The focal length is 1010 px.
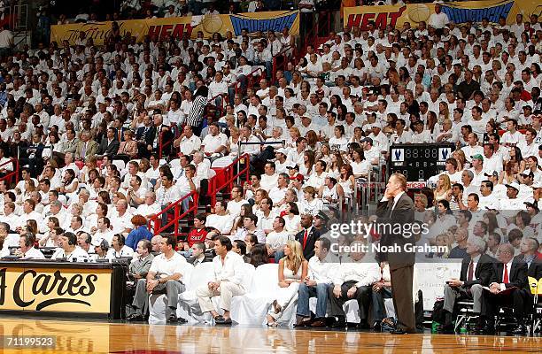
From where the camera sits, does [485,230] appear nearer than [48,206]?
Yes

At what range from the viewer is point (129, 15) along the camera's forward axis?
102 feet

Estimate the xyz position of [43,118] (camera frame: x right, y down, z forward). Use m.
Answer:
(-6.03, -1.56, 26.70)

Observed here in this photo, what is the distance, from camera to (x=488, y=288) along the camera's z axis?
13.6 m

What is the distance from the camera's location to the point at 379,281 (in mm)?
14211

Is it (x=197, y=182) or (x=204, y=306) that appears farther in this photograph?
(x=197, y=182)

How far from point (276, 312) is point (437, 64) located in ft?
35.2

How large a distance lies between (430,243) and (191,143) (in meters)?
9.37

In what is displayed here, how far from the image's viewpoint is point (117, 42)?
29.7 metres

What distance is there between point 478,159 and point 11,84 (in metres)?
15.8

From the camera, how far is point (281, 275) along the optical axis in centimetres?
1476

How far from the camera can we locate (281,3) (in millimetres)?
29406

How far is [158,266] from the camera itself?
51.3 ft

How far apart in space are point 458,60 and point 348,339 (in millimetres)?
12892

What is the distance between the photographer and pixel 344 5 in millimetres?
27938

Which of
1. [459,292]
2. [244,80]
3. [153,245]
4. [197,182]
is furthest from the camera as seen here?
[244,80]

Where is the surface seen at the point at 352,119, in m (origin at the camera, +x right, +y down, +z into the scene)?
(1.76, -1.24, 21.88)

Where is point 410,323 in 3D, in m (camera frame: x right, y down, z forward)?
(1.64, 1.72, 11.83)

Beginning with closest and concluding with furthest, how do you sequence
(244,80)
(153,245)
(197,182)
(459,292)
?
(459,292) → (153,245) → (197,182) → (244,80)

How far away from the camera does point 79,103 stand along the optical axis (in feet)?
88.6

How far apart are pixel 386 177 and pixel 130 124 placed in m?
8.04

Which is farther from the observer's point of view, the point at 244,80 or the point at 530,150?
the point at 244,80

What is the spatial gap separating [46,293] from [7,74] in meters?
15.0
